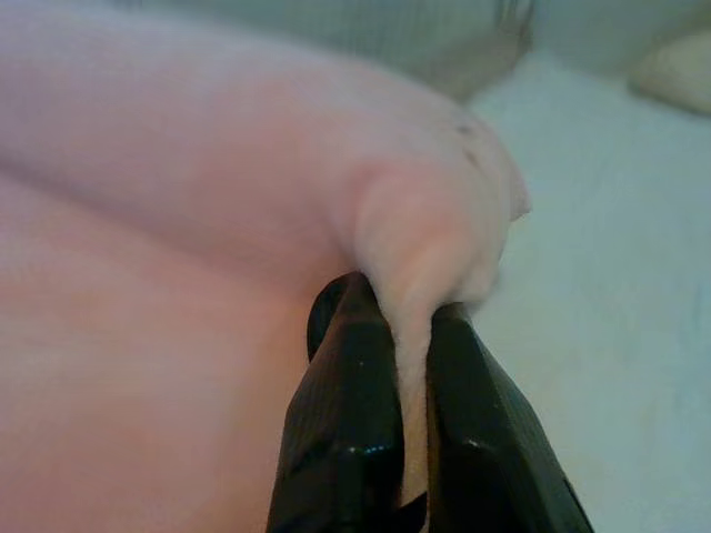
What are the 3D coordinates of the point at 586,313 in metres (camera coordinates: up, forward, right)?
(-0.038, 0.339, 0.175)

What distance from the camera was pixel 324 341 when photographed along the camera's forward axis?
0.068 m

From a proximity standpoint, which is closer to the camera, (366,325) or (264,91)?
(366,325)

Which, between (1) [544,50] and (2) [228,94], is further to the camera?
(1) [544,50]

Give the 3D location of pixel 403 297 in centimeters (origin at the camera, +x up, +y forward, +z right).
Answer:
(-0.5, 7.0, 0.8)

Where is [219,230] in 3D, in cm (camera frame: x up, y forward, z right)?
(0.8, 11.0, -3.3)

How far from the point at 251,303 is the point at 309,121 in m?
0.047

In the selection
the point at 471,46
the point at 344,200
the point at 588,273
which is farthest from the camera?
the point at 471,46

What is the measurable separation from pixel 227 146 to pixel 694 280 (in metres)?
0.432

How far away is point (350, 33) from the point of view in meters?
0.476

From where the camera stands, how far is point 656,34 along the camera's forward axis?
0.846 m

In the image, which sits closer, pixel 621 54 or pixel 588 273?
pixel 588 273

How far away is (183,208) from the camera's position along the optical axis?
4.35 inches

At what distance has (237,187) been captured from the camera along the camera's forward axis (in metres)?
0.105

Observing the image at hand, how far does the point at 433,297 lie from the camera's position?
7.0 centimetres

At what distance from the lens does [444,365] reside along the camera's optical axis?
0.210ft

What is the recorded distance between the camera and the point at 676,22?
827mm

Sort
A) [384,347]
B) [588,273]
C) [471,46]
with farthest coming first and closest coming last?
[471,46] > [588,273] > [384,347]

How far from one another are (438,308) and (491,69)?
87.8 cm

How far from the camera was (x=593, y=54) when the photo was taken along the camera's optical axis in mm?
905

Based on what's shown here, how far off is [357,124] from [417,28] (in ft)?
1.878

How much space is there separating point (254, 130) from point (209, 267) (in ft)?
0.122
